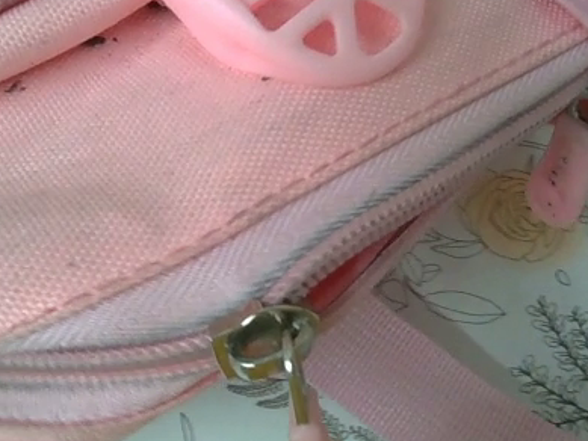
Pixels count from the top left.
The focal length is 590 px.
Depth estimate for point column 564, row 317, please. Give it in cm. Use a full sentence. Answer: The z-distance from the camera to point column 564, row 317 is 14.8 centimetres.
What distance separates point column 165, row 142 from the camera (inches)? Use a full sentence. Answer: Point column 165, row 142 lies at roughly 3.6 inches from the camera.
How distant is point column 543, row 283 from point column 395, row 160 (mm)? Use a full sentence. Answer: The estimated distance from point column 543, row 283 to point column 395, row 160 is 82 millimetres.
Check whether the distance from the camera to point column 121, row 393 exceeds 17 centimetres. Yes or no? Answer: No
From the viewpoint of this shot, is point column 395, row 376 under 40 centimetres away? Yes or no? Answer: Yes
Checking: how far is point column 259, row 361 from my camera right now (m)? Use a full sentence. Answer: Point column 259, row 361 sits 0.088 metres from the camera.
